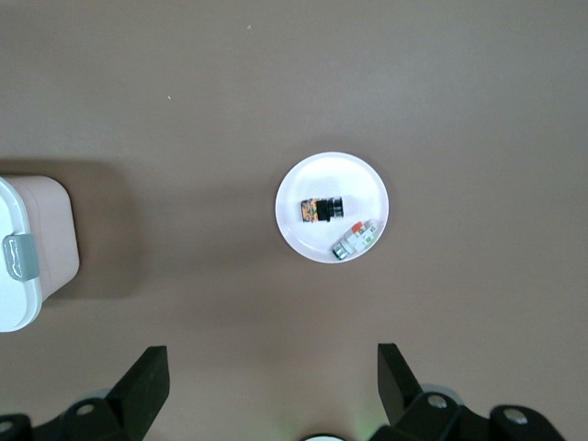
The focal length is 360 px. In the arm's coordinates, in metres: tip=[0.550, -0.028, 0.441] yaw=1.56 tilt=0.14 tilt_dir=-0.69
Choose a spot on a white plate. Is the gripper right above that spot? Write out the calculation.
White plate: at (322, 175)
Spot straight below the gripper: (309, 200)
Error right in the image ≈ 0.021 m
Error up in the image ≈ 0.038 m
Image right, in the arm's axes = (cos(yaw), sin(yaw)) = (cos(1.56), sin(1.56)) = (0.011, 1.000)
Image up, in the arm's axes = (-sin(yaw), cos(yaw)) = (-1.000, 0.011)
Move = error right * image right + error up * image up = 0.021 * (0.011, 1.000) + 0.038 * (-1.000, 0.011) = (-0.038, 0.021) m
Goal = tip + move = (0.550, -0.028) + (-0.038, 0.021) = (0.512, -0.007) m
Length of the move = sqrt((-0.038)^2 + 0.021^2) = 0.043 m
Lined up (within 0.02 m)? 0.043 >= 0.02, so no
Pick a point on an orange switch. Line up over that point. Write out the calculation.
Orange switch: at (322, 209)
Spot straight below the gripper: (309, 200)
Error right in the image ≈ 0.021 m
Error up in the image ≈ -0.015 m
Image right, in the arm's axes = (cos(yaw), sin(yaw)) = (cos(1.56), sin(1.56)) = (0.011, 1.000)
Image up, in the arm's axes = (-sin(yaw), cos(yaw)) = (-1.000, 0.011)
Move = error right * image right + error up * image up = 0.021 * (0.011, 1.000) + (-0.015) * (-1.000, 0.011) = (0.015, 0.021) m
Goal = tip + move = (0.550, -0.028) + (0.015, 0.021) = (0.565, -0.007) m
Length of the move = sqrt(0.015^2 + 0.021^2) = 0.026 m
Lined up before moving (within 0.02 m)? 0.026 >= 0.02, so no
